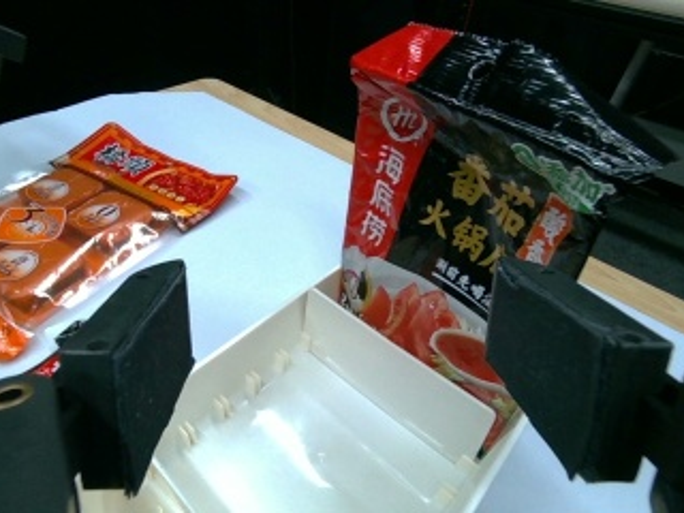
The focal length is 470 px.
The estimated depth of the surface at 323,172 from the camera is 51.3 cm.
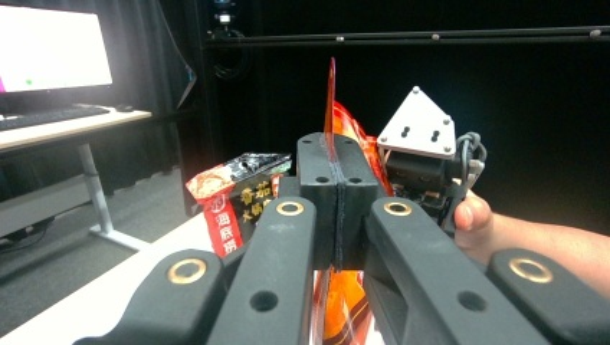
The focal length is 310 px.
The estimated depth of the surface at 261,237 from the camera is 6.8 cm.
